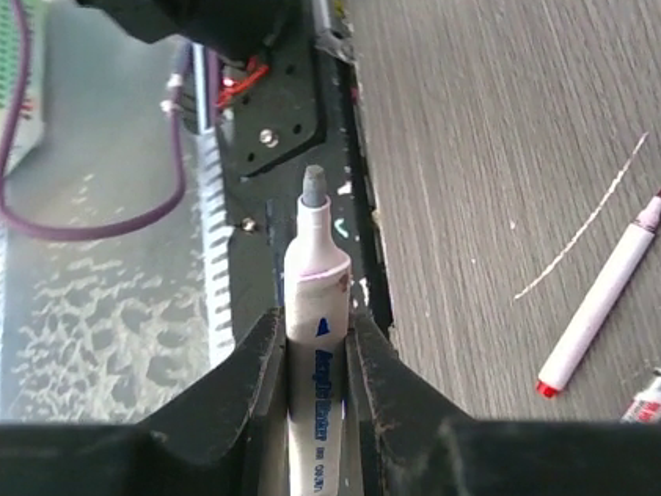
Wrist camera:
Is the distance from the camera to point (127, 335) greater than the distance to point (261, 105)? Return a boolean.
true
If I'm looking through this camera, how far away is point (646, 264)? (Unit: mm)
about 223 mm
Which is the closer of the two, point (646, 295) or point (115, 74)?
point (646, 295)
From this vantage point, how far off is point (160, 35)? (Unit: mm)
about 336 mm
